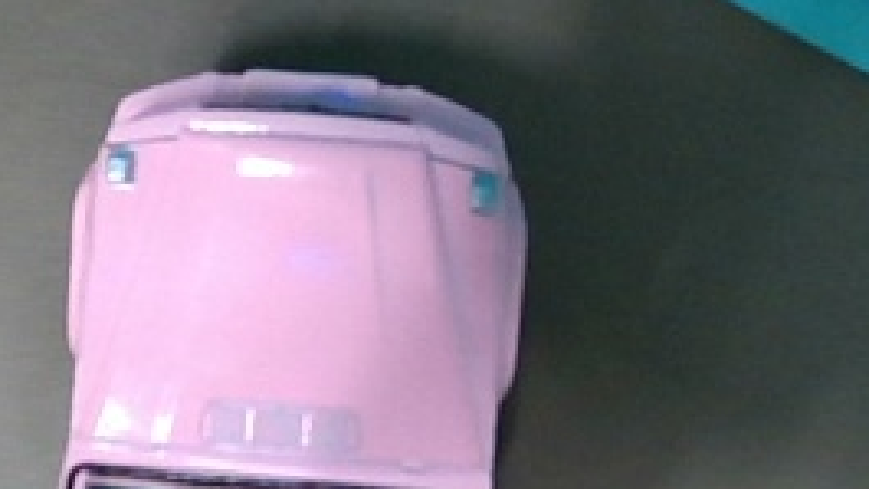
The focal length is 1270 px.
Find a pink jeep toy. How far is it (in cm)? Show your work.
Position in the image: (293, 244)
Edge pixels: (69, 332), (511, 360)
Size in the image = √((511 - 69)² + (360 - 332)²) = 443 px
Real size ≈ 4.7 cm
Distance from the camera = focal length · real size / size in the image = 1270 · 4.7 / 443 = 13.5 cm
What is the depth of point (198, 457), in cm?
13.1
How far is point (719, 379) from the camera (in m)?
0.179
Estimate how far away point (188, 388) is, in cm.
13.2
